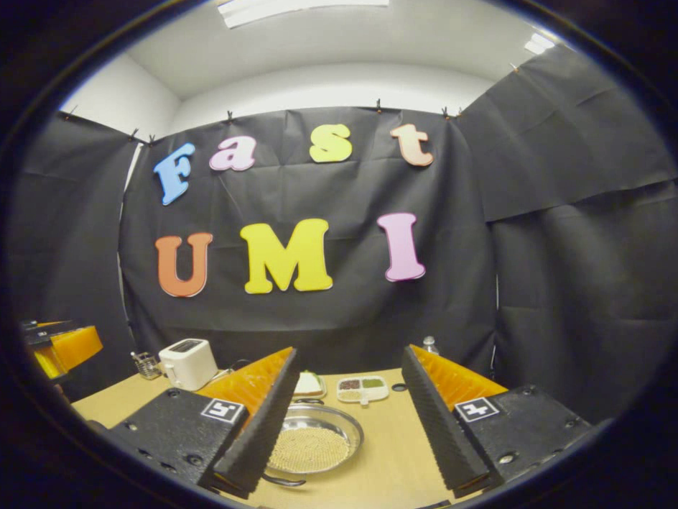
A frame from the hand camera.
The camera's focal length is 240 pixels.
[request] the depth at point column 404, row 91 in millimetres?
[reply] 1196 mm
[request] Distance between point column 404, row 91 and point column 243, row 121 please
[millimetres]
[reply] 1112 mm
[request] How far into the scene is point column 243, row 121, counting from the camera in millimetres?
[reply] 941 mm
[request] In terms of distance from the camera, by what margin does point column 320, row 128 exceed point column 375, row 318 in millimetres?
[reply] 151 mm
[request] How far are point column 424, row 181 and point column 320, row 128 from each other in millimetres?
[reply] 619 mm
[request] am i right that point column 319, row 396 is further from camera than point column 473, row 321
Reply YES or NO.
[reply] NO
[request] Depth to point column 424, row 181, please. [millimetres]
[reply] 978 mm
[request] In the actual world, point column 375, row 318 is how far from point column 319, row 396 in millimetres?
[reply] 424 mm
